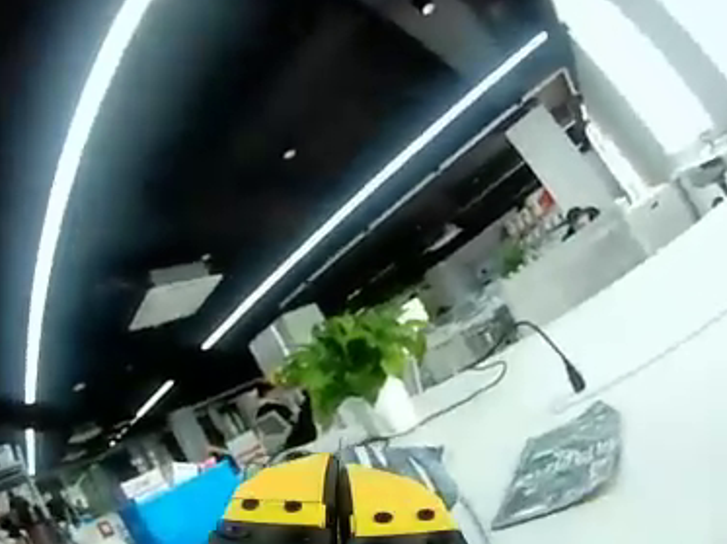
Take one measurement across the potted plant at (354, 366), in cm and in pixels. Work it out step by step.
Physical size ~ 27.0 cm
Edge pixels: (286, 361), (403, 371)
Apparent size = sqrt((403 - 286)**2 + (371 - 361)**2) = 117 px
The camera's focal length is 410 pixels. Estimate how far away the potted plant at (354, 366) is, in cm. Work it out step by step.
Depth = focal length * physical size / apparent size = 410 * 27.0 / 117 = 94.6 cm
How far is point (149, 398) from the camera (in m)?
5.171
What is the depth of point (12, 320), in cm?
284.9
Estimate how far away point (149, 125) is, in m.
2.300
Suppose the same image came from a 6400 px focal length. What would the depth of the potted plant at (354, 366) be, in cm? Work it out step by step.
Depth = focal length * physical size / apparent size = 6400 * 27.0 / 117 = 1476.9 cm
